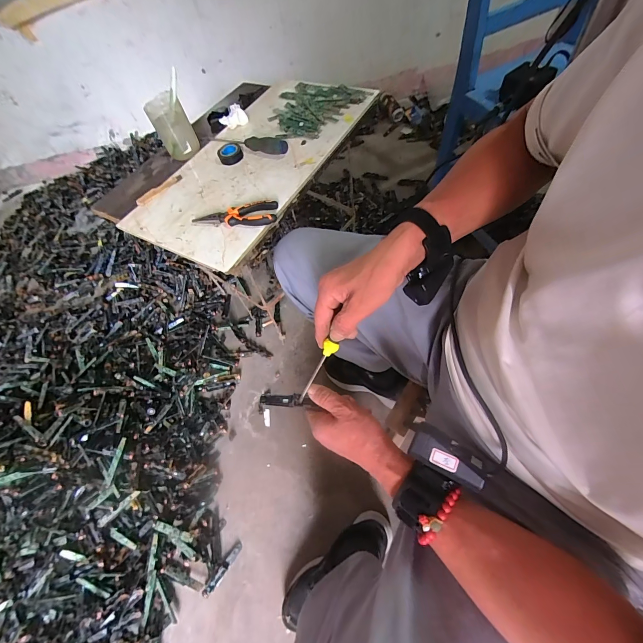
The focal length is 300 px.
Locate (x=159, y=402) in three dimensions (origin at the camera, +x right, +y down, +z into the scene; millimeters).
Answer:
(-444, 222, 833)

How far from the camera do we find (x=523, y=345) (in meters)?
0.279

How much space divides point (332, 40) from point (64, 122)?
1110 millimetres

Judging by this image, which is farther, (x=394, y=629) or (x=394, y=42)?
(x=394, y=42)

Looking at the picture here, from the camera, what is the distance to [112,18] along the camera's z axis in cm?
97.4

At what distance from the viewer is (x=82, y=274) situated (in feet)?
3.663

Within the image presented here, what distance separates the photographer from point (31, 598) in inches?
23.46

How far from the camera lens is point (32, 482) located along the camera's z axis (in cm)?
65.6

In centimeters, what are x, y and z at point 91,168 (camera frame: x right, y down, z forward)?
(-100.4, -66.7, 132.6)

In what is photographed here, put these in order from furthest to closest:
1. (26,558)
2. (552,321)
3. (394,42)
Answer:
(394,42) > (26,558) > (552,321)

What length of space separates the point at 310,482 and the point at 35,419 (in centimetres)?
68.4

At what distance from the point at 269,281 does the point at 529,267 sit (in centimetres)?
84.7

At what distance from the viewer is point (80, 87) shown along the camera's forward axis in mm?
1156

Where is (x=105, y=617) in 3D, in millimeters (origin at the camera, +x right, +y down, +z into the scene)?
(-440, 604, 620)

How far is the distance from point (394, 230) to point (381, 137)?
1.126 metres

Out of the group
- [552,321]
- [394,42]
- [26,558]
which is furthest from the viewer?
[394,42]

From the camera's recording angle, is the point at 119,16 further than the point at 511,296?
Yes

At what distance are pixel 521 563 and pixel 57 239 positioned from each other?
166.6 cm

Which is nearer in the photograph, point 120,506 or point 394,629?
point 394,629

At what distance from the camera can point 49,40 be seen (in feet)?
3.357

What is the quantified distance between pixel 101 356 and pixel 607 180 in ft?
3.637

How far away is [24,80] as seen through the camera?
3.648 feet

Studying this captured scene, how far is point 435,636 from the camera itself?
0.840ft
